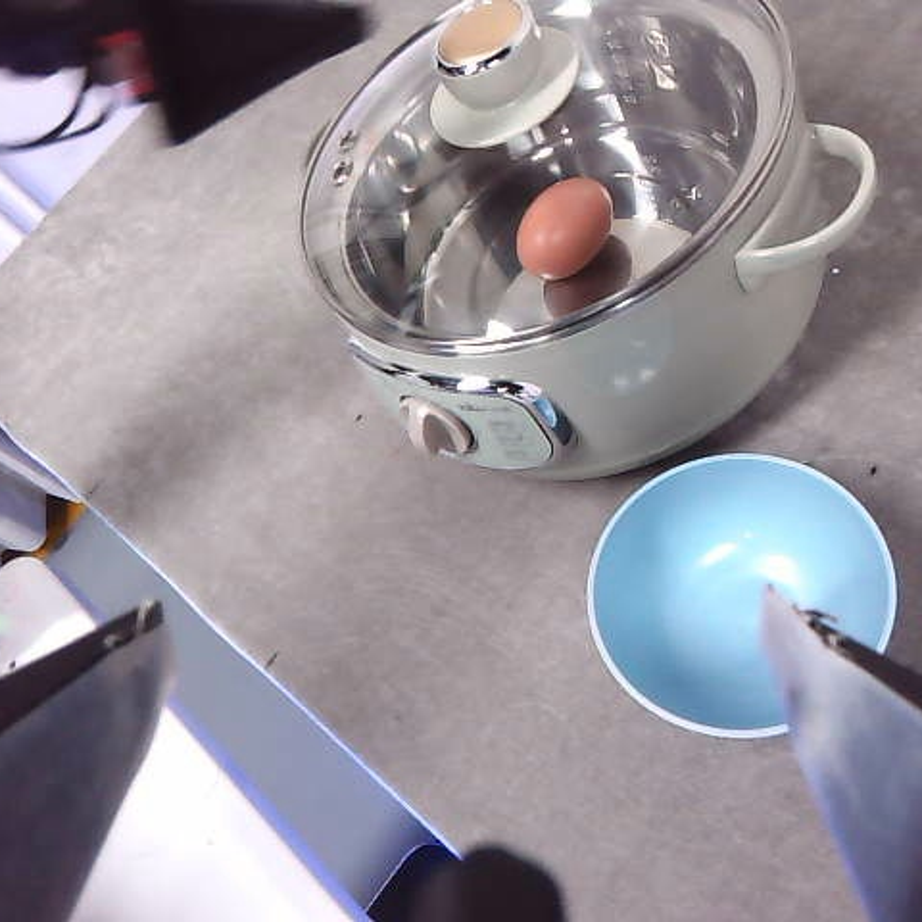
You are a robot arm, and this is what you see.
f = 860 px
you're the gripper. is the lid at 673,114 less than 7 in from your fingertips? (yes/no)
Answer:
no
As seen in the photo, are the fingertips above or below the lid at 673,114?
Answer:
In the photo, the fingertips are below the lid at 673,114.
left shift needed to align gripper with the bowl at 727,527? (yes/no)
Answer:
no
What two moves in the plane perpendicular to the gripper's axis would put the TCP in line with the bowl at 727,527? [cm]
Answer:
Move 11.5 cm right and 10.0 cm down.
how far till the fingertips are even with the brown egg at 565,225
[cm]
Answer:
Roughly 33.9 cm ahead of the tips.
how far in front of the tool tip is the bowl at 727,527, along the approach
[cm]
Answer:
About 24.3 cm.
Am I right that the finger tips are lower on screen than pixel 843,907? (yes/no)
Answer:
No.
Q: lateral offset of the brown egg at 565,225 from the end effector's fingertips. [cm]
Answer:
Maybe 4.6 cm right.
